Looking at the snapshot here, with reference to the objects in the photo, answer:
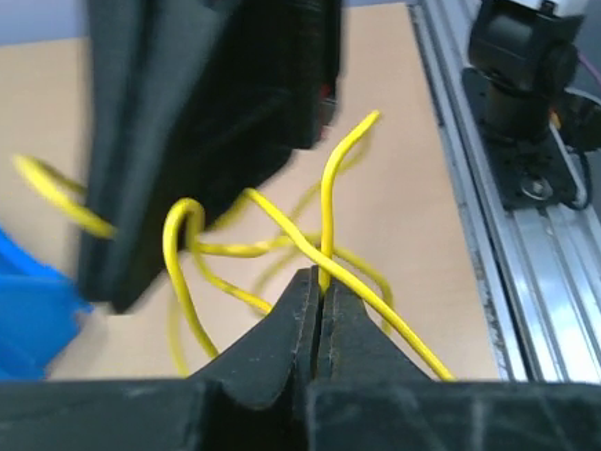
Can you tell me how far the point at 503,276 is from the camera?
44.1 centimetres

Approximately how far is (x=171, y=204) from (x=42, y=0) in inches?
28.47

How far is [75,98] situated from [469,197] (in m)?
0.472

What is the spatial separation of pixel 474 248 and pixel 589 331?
111 millimetres

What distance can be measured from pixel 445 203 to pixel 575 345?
0.166 metres

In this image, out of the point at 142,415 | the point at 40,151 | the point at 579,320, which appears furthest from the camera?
the point at 40,151

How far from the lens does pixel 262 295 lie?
45.5cm

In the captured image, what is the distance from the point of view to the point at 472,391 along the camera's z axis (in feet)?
0.109

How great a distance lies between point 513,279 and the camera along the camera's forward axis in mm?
427

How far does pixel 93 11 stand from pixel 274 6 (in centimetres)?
4.4

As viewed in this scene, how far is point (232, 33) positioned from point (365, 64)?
525 mm

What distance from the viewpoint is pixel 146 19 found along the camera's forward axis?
0.131 meters

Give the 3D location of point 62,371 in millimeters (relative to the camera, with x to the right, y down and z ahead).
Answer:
(-186, 115, 440)

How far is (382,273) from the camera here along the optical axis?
0.452 meters

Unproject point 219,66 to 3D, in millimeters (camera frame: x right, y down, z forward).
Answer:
(-20, -39, 135)

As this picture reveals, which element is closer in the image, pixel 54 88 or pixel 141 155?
pixel 141 155

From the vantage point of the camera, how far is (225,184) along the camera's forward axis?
159 mm

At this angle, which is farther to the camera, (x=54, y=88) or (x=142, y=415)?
(x=54, y=88)

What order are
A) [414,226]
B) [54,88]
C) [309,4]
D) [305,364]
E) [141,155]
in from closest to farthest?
[305,364] → [141,155] → [309,4] → [414,226] → [54,88]

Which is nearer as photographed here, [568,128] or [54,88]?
[568,128]

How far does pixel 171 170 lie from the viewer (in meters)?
0.133

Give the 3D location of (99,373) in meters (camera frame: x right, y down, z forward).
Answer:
(-0.155, 0.115, 0.434)

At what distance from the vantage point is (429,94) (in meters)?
0.582
